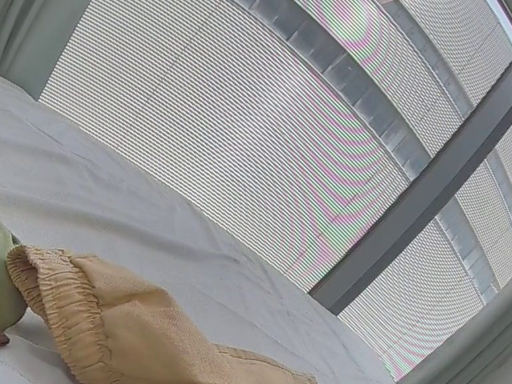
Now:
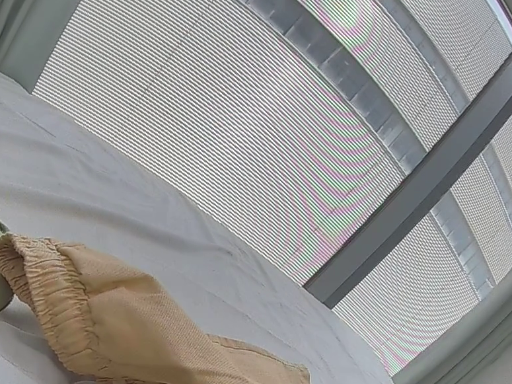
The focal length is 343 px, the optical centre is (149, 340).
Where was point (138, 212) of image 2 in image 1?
[145, 221]
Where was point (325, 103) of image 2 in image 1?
[330, 110]
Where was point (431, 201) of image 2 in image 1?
[436, 206]
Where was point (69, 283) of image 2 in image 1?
[82, 297]
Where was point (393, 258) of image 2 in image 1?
[398, 264]
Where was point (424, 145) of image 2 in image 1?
[428, 151]
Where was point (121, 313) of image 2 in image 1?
[134, 327]
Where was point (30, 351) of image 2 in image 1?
[44, 366]
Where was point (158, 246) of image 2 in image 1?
[166, 255]
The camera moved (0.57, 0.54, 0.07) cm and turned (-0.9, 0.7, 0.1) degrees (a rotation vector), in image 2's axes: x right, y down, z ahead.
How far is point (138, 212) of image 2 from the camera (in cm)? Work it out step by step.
In image 1: (145, 221)
Lens distortion: small
Without the rotation = (145, 221) rotated by (0.9, -0.7, -0.1) degrees = (141, 215)
Disparity in x = 141 − 138 = 3 px, too small to triangulate
Estimated depth ≈ 54.9 cm
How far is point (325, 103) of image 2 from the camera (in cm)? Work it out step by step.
In image 1: (330, 110)
Lens distortion: too large to triangulate
Estimated depth ≈ 97.1 cm
